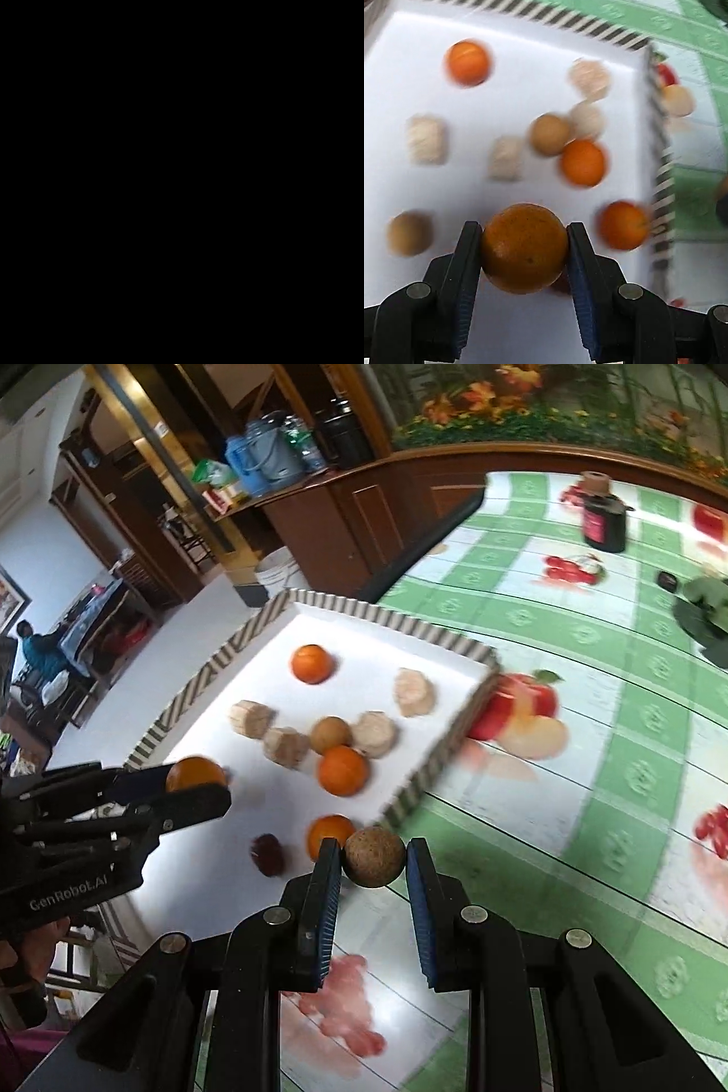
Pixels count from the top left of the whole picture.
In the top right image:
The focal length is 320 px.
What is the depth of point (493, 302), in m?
0.166
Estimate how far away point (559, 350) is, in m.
0.159
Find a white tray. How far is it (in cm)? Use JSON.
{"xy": [402, 46], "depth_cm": 23.0}
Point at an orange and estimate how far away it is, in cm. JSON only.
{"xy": [524, 248], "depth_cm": 10.3}
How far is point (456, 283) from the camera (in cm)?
8.3
